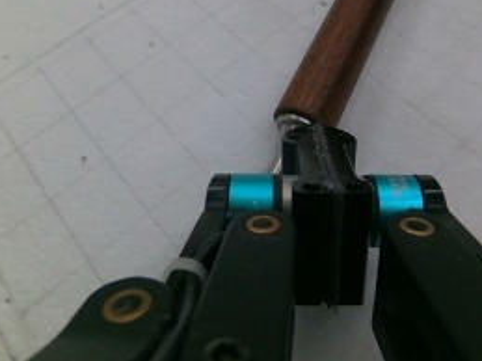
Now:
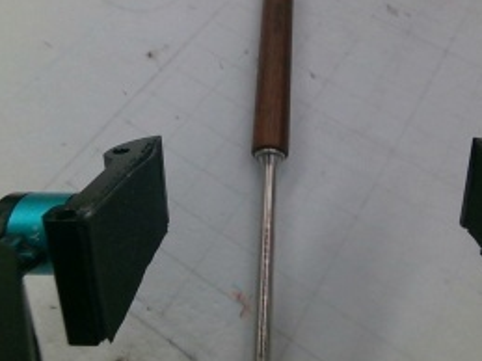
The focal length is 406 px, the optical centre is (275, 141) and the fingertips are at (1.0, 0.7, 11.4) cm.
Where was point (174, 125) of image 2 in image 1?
[144, 53]
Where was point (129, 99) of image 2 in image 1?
[102, 15]
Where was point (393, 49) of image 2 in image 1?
out of view
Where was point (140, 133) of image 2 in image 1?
[99, 56]
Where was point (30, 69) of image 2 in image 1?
out of view
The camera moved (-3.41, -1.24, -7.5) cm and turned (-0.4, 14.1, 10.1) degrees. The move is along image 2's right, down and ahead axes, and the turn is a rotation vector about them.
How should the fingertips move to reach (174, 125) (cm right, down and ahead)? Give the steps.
In image 1: (144, 53)
Lens distortion: small
With the camera's turn undone = (144, 53) rotated by (0.4, -14.1, -10.1) degrees = (5, 76)
Disparity in x = 5 − 174 = -169 px
Pixels from centre = 5 − 275 = -270 px
Depth = (focal length × move right − pixels from centre × move ahead) / disparity = (406 × (-3.41) − (-270) × (-7.5)) / (-169) = (-1384.46 − 2025) / (-169) = -3409.46 / (-169) = 20.2 cm
Right of the camera = (x − centre x) × depth / focal length = (174 − 275) × 20.2 / 406 = -5.0 cm
Down from the camera = (y − centre y) × depth / focal length = (125 − 141) × 20.2 / 406 = -0.8 cm
From the fingertips = (right, down, depth) − fingertips = (-5.0, -0.8, 20.2) − (1.0, 0.7, 11.4) = (-6.0, -1.5, 8.8) cm
Between the fingers? no
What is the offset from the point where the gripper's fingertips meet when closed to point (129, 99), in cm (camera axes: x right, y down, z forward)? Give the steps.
In image 1: (102, 15)
Lens distortion: small
With the camera's turn undone = (102, 15) rotated by (0.4, -14.1, -10.1) degrees = (-58, 39)
Disparity in x = -58 − 129 = -187 px
Pixels from centre = -58 − 275 = -333 px
Depth = (focal length × move right − pixels from centre × move ahead) / disparity = (406 × (-3.41) − (-333) × (-7.5)) / (-187) = (-1384.46 − 2497.5) / (-187) = -3881.96 / (-187) = 20.8 cm
Right of the camera = (x − centre x) × depth / focal length = (129 − 275) × 20.8 / 406 = -7.5 cm
Down from the camera = (y − centre y) × depth / focal length = (99 − 141) × 20.8 / 406 = -2.2 cm
From the fingertips = (right, down, depth) − fingertips = (-7.5, -2.2, 20.8) − (1.0, 0.7, 11.4) = (-8.5, -2.9, 9.4) cm
Between the fingers? no
